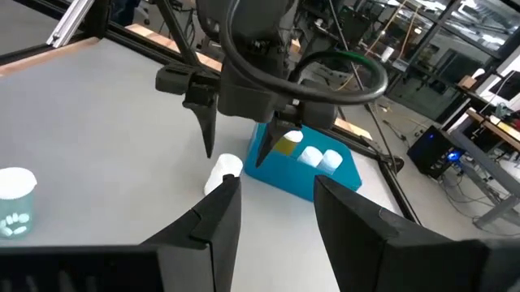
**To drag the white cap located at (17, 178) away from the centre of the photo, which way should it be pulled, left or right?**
Left.

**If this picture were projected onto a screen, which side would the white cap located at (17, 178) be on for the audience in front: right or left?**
Left.

